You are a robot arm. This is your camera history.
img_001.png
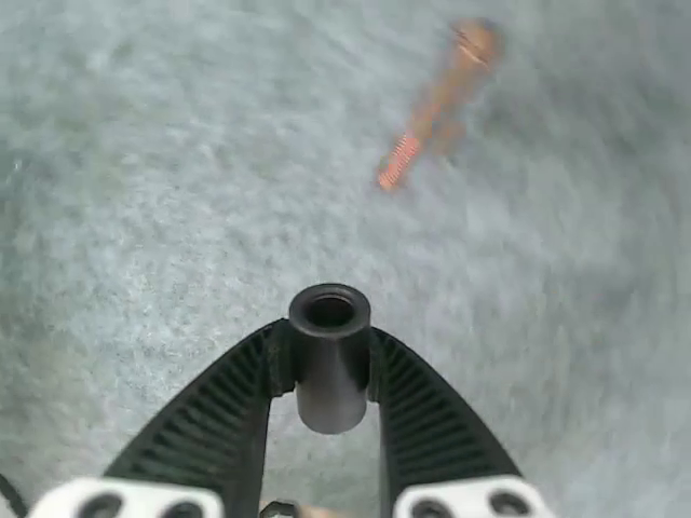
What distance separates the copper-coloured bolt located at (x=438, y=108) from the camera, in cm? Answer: 21.4 cm
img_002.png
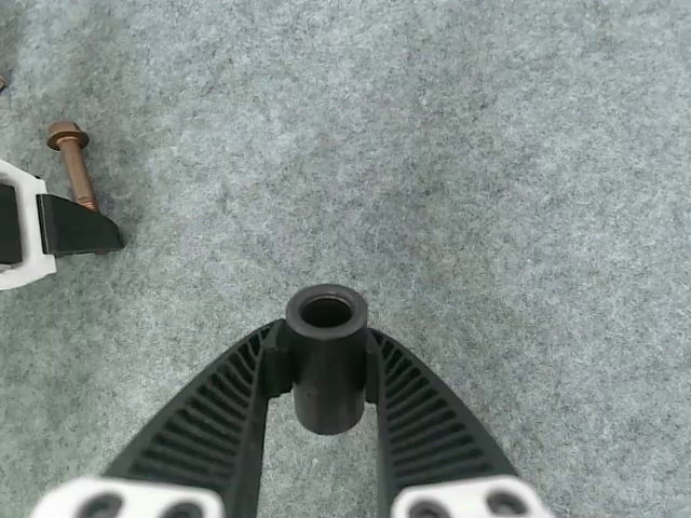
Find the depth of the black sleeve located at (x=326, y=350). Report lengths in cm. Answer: 11.6 cm
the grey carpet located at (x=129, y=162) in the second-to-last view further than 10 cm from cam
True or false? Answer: true
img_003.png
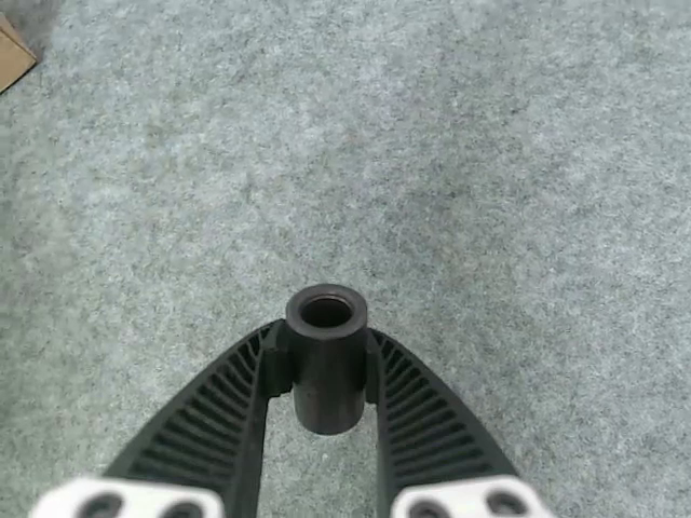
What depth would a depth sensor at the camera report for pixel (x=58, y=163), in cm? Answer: 27.7 cm
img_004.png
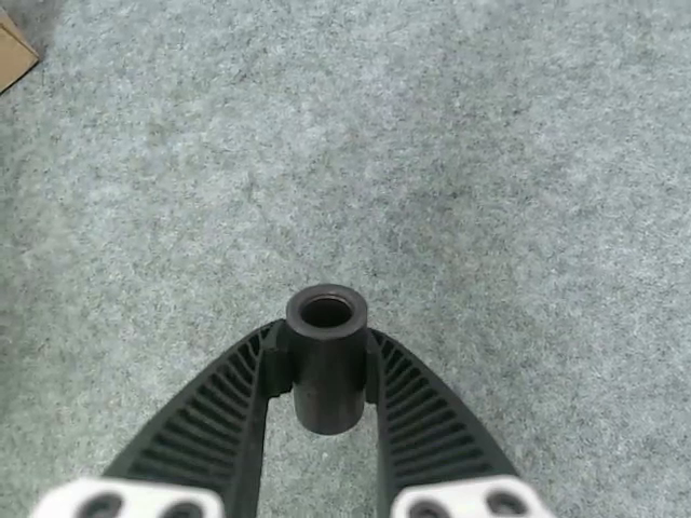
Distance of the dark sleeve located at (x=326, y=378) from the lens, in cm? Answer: 12.2 cm
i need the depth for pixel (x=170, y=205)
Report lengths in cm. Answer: 26.4 cm
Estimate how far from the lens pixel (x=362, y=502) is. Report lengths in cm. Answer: 22.0 cm
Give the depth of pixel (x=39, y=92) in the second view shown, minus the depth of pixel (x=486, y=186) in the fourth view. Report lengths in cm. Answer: 4.1 cm
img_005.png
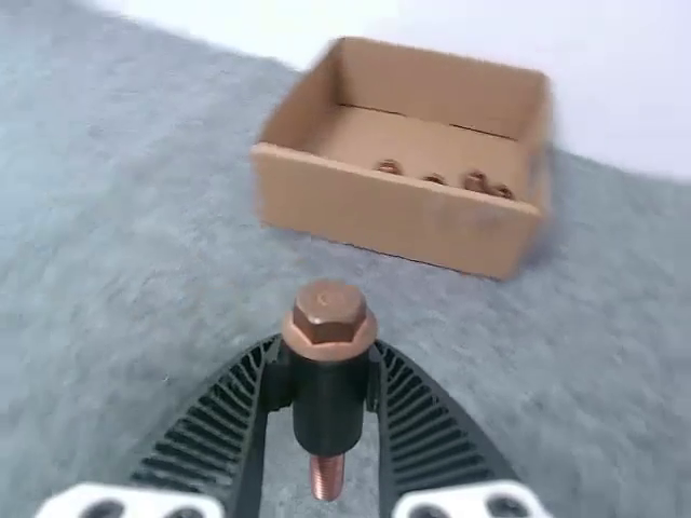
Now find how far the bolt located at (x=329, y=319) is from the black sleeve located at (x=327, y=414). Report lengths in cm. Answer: 3.1 cm
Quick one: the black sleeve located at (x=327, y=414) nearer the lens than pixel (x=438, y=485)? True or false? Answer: false
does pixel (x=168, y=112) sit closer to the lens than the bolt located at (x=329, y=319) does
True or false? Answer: false
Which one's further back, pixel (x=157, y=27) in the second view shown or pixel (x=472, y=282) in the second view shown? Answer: pixel (x=157, y=27) in the second view shown
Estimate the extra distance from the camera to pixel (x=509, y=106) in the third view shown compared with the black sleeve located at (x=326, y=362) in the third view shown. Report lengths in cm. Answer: 13.9 cm
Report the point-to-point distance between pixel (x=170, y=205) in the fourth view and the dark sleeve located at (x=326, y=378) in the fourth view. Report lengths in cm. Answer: 18.0 cm
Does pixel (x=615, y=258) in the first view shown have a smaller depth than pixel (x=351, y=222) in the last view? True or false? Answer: true
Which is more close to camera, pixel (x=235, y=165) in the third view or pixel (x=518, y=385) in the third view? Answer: pixel (x=518, y=385) in the third view
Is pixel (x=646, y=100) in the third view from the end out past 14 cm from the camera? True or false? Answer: true
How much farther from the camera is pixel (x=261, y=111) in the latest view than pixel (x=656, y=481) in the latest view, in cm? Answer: 21.0 cm
